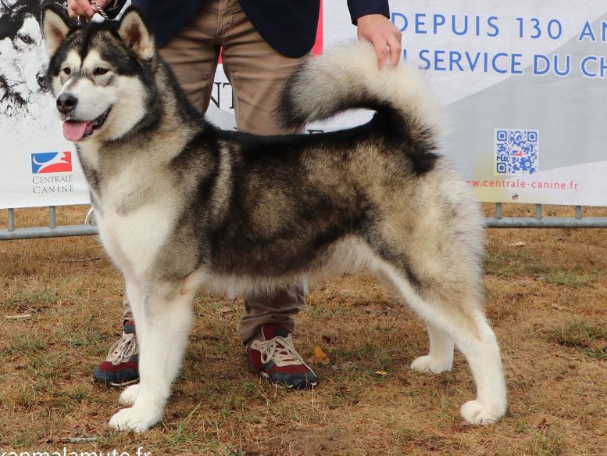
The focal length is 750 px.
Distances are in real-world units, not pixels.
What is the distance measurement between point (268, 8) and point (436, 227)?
52.7 inches

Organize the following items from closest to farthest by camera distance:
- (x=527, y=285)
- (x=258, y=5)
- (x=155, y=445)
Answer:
(x=155, y=445)
(x=258, y=5)
(x=527, y=285)

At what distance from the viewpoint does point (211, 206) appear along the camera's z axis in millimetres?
3183

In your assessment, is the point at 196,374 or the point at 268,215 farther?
the point at 196,374

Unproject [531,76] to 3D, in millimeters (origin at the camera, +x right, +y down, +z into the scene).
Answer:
(1723, -1145, 5675)

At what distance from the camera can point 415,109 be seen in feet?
10.6

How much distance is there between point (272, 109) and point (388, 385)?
1.48 meters

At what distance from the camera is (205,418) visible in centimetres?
326

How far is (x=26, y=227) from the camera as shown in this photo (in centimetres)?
704

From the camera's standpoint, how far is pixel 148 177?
10.1 feet

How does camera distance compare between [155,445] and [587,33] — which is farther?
[587,33]

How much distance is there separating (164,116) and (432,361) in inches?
71.7

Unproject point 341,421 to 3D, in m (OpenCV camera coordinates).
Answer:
(0.16, 0.83, 3.22)

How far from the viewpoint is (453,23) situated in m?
5.65

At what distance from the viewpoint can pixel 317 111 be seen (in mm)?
3297

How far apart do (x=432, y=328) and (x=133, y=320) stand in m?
1.46

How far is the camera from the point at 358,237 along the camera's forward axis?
321 centimetres

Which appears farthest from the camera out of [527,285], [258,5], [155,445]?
[527,285]

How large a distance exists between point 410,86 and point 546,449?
61.6 inches

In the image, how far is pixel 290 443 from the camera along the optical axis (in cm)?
302

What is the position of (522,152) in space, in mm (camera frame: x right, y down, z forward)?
(1664, -577, 5718)

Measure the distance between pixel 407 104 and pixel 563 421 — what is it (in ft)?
4.94
